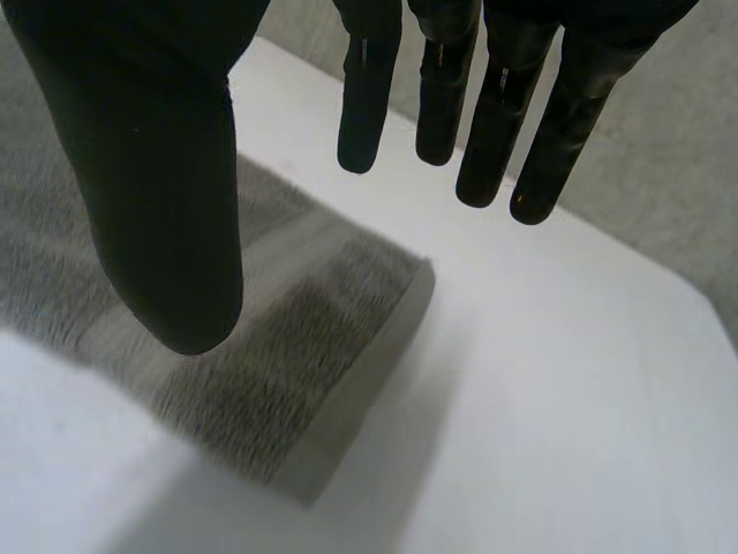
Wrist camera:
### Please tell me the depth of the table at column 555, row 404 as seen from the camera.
Somewhere near 31.8 centimeters.

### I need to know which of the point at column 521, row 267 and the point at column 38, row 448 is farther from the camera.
The point at column 521, row 267 sits farther back.

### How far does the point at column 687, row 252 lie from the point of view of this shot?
Depth: 59.3 centimeters.

